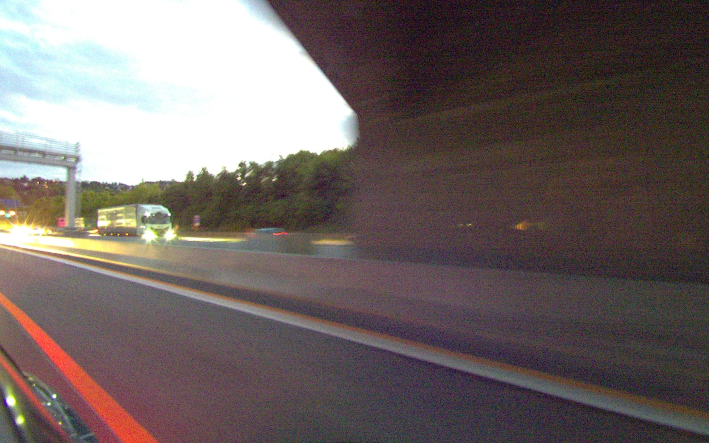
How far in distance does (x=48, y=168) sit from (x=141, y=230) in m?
12.8

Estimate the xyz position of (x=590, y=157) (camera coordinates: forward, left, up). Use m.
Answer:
(6.46, -4.24, 1.07)

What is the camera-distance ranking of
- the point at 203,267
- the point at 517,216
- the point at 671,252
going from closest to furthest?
the point at 671,252 → the point at 517,216 → the point at 203,267

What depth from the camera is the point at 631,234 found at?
238 inches

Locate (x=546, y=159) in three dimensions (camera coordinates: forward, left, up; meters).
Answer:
(6.94, -3.72, 1.11)

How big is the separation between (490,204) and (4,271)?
15.3 meters

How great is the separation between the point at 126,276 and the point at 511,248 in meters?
10.4

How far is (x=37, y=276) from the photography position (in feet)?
35.6

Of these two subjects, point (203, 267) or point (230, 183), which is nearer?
point (203, 267)

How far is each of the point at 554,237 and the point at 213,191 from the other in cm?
6638

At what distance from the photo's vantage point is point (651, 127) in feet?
19.3

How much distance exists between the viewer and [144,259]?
12.4 meters

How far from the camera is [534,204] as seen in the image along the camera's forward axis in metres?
7.07

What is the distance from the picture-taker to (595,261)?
627 cm

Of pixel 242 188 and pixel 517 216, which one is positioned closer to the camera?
pixel 517 216

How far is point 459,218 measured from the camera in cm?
804

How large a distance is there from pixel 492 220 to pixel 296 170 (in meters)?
54.3

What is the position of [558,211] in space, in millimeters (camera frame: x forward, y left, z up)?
(6772, -3849, 150)

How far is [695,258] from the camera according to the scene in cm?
548

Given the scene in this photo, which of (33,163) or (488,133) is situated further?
(33,163)

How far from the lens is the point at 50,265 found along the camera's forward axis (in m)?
13.8

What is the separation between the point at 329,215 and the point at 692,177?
146 ft

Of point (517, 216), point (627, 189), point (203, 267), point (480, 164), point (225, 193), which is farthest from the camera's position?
point (225, 193)
